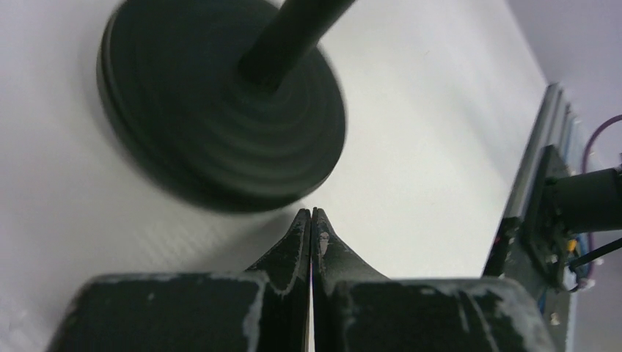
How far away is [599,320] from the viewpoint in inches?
14.49

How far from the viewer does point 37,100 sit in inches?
4.17

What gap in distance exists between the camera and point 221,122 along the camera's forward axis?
0.129 meters

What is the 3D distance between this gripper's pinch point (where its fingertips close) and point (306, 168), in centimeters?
2.3

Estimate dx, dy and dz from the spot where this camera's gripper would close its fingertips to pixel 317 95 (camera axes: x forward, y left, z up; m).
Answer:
(0.018, -0.003, 0.061)

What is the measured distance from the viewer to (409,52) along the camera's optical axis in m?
0.262

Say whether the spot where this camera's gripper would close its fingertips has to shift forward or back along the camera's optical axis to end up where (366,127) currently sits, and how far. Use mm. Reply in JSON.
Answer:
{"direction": "forward", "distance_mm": 56}

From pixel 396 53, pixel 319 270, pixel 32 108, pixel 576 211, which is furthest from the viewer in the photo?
pixel 576 211

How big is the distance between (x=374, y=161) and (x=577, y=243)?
332 mm

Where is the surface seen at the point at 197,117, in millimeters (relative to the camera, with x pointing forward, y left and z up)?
(124, 47, 23)

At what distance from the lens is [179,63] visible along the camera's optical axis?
12.6cm

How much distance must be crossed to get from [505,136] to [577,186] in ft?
0.285

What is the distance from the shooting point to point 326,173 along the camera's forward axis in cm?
16.1

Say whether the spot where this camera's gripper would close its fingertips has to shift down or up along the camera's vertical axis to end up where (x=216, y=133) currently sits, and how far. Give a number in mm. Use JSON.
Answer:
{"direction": "up", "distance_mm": 36}

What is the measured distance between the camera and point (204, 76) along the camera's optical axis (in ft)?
0.426

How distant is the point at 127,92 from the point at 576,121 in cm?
69.8

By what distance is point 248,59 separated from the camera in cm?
13.4

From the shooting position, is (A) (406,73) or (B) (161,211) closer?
(B) (161,211)

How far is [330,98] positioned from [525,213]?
0.265m

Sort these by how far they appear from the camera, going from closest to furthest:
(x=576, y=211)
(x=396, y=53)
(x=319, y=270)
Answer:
(x=319, y=270)
(x=396, y=53)
(x=576, y=211)

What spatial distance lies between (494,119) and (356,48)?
0.200 m

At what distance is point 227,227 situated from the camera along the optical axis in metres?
0.134

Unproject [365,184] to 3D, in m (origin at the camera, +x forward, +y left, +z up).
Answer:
(0.191, -0.030, -0.005)

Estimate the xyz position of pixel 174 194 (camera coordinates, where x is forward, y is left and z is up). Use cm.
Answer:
(12.4, 5.6, -0.7)

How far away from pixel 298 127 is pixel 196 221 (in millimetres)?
63

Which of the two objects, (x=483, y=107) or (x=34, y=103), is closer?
(x=34, y=103)
